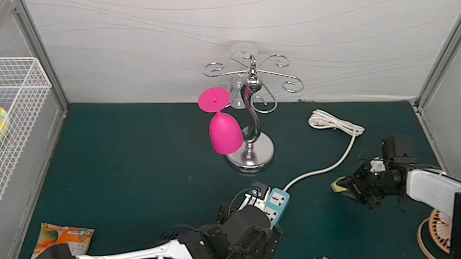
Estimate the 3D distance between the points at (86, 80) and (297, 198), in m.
0.740
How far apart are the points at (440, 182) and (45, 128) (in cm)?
109.8
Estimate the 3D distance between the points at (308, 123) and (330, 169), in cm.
18.1
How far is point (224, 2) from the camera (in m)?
0.998
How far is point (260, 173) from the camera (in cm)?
106.9
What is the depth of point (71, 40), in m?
1.078
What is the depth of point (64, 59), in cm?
114.0
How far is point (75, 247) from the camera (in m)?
0.895
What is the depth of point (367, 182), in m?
0.868
